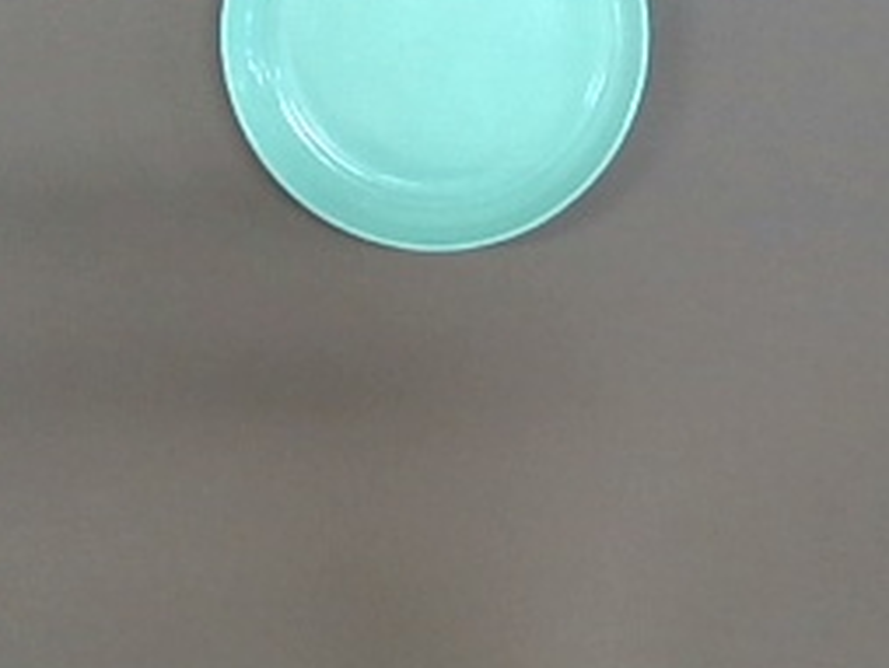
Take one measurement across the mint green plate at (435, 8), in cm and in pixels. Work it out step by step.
Actual size ~ 19.7 cm
Edge pixels: (222, 36), (645, 36)
Size in pixels = 645 - 222 = 423 px
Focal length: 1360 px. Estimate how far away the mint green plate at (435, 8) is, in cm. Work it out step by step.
Depth = focal length * actual size / size in pixels = 1360 * 19.7 / 423 = 63.3 cm
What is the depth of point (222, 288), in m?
0.684
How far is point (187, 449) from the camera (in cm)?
70.4
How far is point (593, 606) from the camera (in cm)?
71.2
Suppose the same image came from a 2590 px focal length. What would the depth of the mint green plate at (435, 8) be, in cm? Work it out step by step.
Depth = focal length * actual size / size in pixels = 2590 * 19.7 / 423 = 120.6 cm
